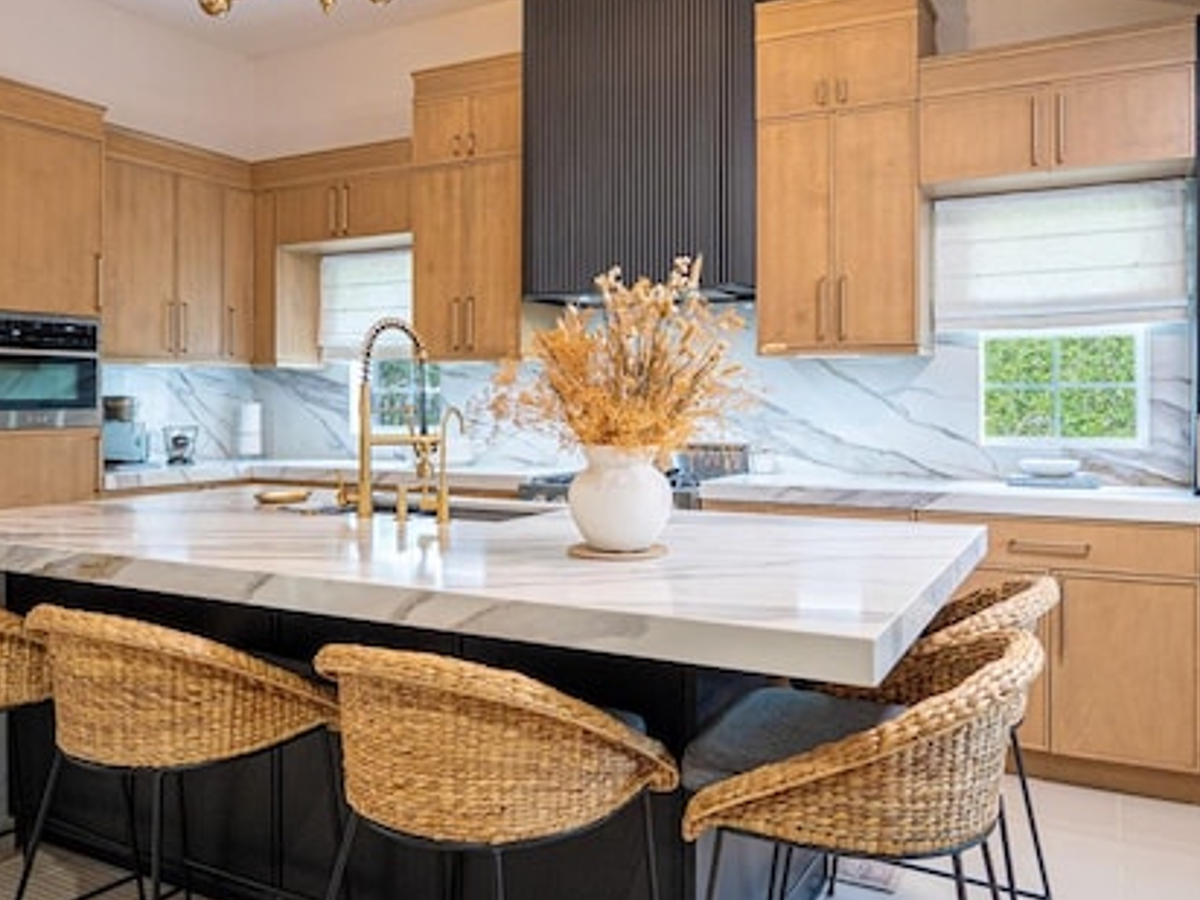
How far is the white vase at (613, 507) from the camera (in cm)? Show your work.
Edge pixels: (618, 448), (618, 556)
Physical span ≈ 20.8 cm
Span in the image = 556 - 448 = 108 px
Focal length ≈ 1050 px
Depth = focal length * physical span / span in the image = 1050 * 20.8 / 108 = 202.2 cm
